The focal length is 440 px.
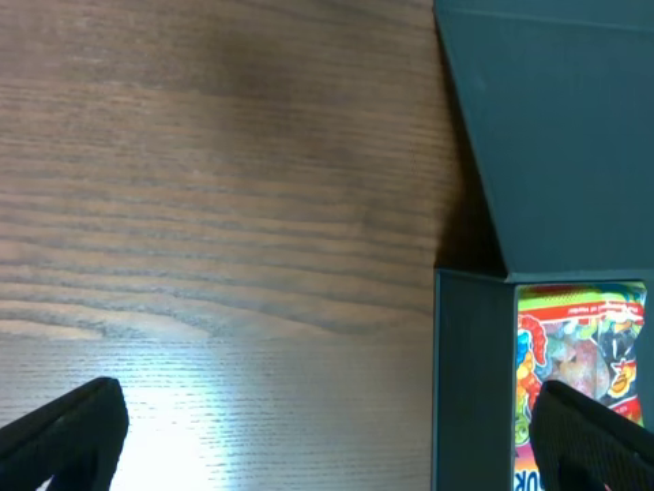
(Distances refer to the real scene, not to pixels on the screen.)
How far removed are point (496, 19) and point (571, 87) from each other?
66 millimetres

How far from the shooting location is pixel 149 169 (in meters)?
0.250

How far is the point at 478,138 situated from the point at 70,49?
22.8 centimetres

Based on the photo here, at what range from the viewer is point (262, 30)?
259 millimetres

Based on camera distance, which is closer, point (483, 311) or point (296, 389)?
point (483, 311)

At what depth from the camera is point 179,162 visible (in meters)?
0.253

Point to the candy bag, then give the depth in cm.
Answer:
(578, 358), 28.1 cm

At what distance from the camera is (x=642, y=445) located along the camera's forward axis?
65mm

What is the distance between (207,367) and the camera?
0.262m

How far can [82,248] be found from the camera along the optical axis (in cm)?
24.5

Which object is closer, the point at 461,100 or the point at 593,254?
the point at 593,254

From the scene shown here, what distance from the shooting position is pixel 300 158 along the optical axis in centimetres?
26.7

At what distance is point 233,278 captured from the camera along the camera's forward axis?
262 mm

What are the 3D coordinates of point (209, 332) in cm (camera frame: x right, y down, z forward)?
(-7.0, 5.1, 26.1)

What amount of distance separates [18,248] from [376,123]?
217mm

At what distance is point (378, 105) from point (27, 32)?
0.198 meters

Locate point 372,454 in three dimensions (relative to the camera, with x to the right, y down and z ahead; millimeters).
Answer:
(30, 135, 285)

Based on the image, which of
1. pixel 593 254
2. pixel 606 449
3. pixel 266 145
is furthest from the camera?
pixel 266 145
